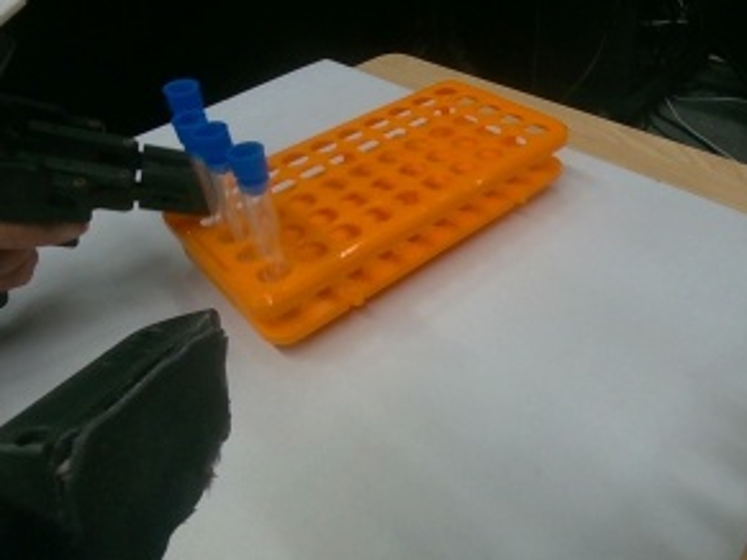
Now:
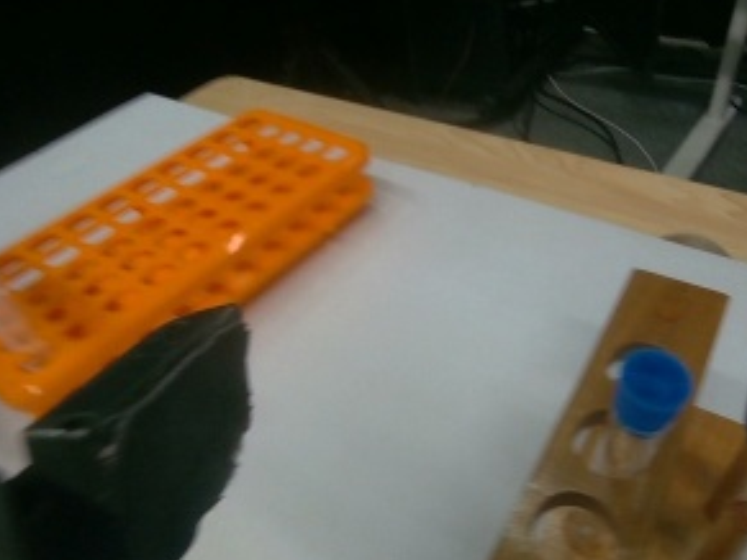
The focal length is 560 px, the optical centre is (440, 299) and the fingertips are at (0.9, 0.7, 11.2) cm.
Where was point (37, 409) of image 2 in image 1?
[260, 319]
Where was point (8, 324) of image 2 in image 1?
[265, 233]
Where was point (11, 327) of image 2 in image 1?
[267, 236]
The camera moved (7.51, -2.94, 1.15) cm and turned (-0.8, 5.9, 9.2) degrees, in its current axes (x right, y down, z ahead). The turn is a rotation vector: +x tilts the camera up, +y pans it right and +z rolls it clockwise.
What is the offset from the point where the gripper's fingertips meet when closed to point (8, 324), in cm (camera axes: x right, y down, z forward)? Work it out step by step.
Same point in image 1: (265, 233)
Lens distortion: small
Corrected for the turn = (265, 233) rotated by (0.8, -5.9, -9.2) degrees = (190, 257)
Parallax in x = 190 - 8 = 182 px
Pixels from centre = 190 - 440 = -250 px
Depth = (focal length * move right - pixels from centre * move ahead) / parallax = (560 * 7.51 - (-250) * 1.15) / 182 = (4205.6 - (-287.5)) / 182 = 4493.1 / 182 = 24.7 cm
Right of the camera: about -19.3 cm
Down from the camera: about 1.1 cm
From the fingertips = (right, down, depth) - fingertips = (-19.3, 1.1, 24.7) - (0.9, 0.7, 11.2) = (-20.2, 0.4, 13.5) cm
Between the fingers? no
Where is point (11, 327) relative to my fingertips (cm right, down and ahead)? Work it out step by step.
Same point in image 1: (267, 236)
Lens distortion: small
Corrected for the turn = (267, 236) rotated by (0.8, -5.9, -9.2) degrees = (192, 260)
Parallax in x = 192 - 11 = 181 px
Pixels from centre = 192 - 440 = -248 px
Depth = (focal length * move right - pixels from centre * move ahead) / parallax = (560 * 7.51 - (-248) * 1.15) / 181 = (4205.6 - (-285.2)) / 181 = 4490.8 / 181 = 24.8 cm
Right of the camera: about -19.2 cm
Down from the camera: about 1.3 cm
From the fingertips = (right, down, depth) - fingertips = (-19.2, 1.3, 24.8) - (0.9, 0.7, 11.2) = (-20.1, 0.6, 13.6) cm
Between the fingers? no
